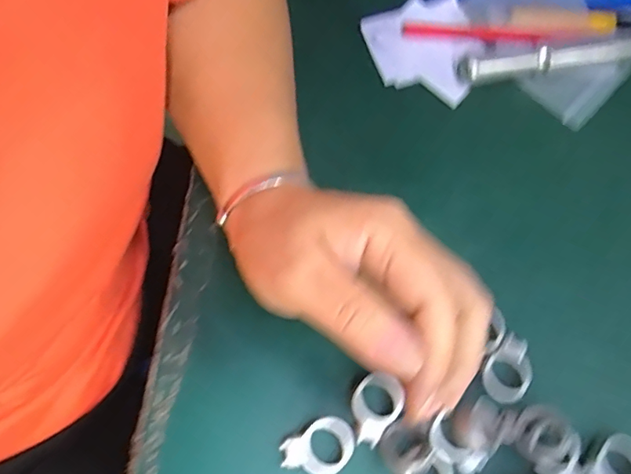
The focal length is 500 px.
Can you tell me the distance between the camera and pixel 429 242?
197mm

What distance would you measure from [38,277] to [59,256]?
0.046ft

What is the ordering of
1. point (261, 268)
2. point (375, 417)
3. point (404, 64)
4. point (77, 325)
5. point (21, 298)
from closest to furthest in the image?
point (261, 268), point (21, 298), point (375, 417), point (77, 325), point (404, 64)

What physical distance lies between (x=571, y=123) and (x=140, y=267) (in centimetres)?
32.3

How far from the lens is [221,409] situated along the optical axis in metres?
0.27

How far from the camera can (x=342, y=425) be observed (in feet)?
0.82

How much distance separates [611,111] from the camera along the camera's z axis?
14.34 inches

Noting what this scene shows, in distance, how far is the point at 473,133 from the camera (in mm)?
353

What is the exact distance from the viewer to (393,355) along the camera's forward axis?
17.4 centimetres

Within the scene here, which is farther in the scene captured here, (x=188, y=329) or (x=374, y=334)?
(x=188, y=329)

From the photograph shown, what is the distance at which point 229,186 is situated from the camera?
23.4cm

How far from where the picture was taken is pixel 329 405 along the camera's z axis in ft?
0.85

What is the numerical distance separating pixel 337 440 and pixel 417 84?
24.6cm

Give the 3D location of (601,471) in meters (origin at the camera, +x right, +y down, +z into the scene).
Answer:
(0.149, 0.122, 0.262)

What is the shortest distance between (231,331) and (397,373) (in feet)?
0.40

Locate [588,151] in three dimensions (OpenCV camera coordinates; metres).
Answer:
(0.184, -0.058, 0.346)

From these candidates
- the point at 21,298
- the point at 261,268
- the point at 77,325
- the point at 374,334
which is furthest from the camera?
the point at 77,325

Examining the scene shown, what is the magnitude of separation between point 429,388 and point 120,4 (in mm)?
189

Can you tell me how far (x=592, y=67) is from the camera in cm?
37.2

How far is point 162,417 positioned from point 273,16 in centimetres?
23.4

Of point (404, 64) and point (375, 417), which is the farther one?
point (404, 64)

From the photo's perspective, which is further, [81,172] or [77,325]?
[77,325]

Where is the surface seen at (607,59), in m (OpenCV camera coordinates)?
(0.211, -0.128, 0.373)
